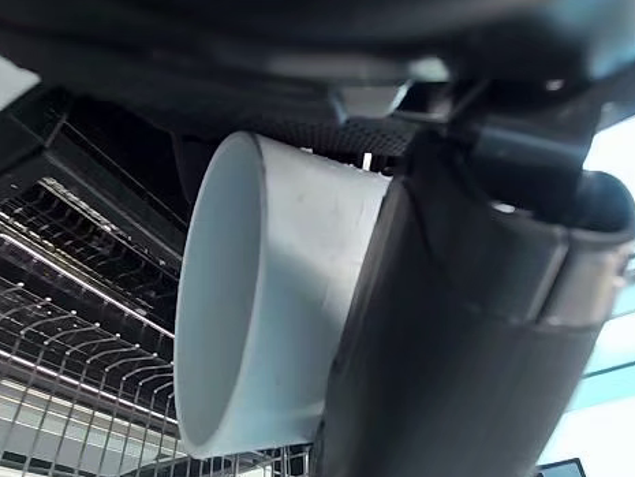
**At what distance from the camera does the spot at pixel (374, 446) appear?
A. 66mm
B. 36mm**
A. 66mm

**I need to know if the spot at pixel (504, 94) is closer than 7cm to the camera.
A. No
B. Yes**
B. Yes

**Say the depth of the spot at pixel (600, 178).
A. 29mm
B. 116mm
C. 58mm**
C. 58mm

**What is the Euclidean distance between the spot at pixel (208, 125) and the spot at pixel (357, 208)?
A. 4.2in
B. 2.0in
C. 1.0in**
B. 2.0in

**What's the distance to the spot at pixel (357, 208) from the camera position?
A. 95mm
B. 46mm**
A. 95mm

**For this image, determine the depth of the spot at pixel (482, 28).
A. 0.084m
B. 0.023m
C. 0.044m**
C. 0.044m

